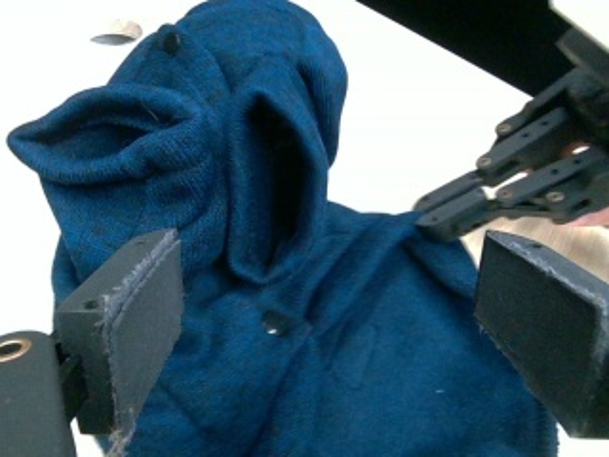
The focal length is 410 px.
So how far away from us is the surface at [333, 248] in this picture, in centimeters? Say it as you would aloud. -> twenty-four centimetres
Please give distance of the surface at [406, 52] from the surface at [176, 139]. Measure in centimeters. Say it as you would aloud. -> thirty-three centimetres
Tell me how far into the scene the surface at [176, 139] sits, measured from the camera. Measure in centimeters. Say it as you would aloud. -> sixteen centimetres
Please estimate how far the surface at [88, 298] lies from the surface at [193, 339]. Measure in centimeters. Say it as you would aloud. -> thirteen centimetres
Need the farther of the surface at [600, 198] and the surface at [88, 298] from the camera. -> the surface at [600, 198]
What is the distance between the camera and the surface at [381, 292], in centimeters? Say it as you would aloud. -> twenty-three centimetres
Looking at this photo, what's the depth of the surface at [193, 339], in centimeters? Say it as you would aloud. -> nineteen centimetres
